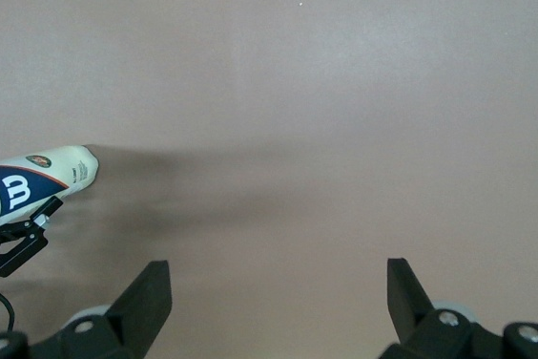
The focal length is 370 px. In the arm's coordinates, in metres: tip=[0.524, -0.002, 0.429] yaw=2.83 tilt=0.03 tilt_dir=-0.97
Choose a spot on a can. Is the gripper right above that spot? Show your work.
Can: pixel (44, 173)
Going straight down, the gripper lands at: (300, 142)
Gap right in the picture ≈ -0.326 m
Gap up in the picture ≈ -0.020 m
Picture right, in the arm's axes = (cos(yaw), sin(yaw)) = (cos(2.83), sin(2.83)) = (-0.952, 0.307)
Picture up, in the arm's axes = (-sin(yaw), cos(yaw)) = (-0.307, -0.952)
Move = gap right * picture right + gap up * picture up = -0.326 * (-0.952, 0.307) + (-0.020) * (-0.307, -0.952) = (0.316, -0.081) m
Goal = tip + move = (0.524, -0.002) + (0.316, -0.081) = (0.840, -0.083) m
Length of the move = sqrt(0.316^2 + (-0.081)^2) = 0.326 m
Lined up (within 0.02 m)? 0.326 >= 0.02, so no
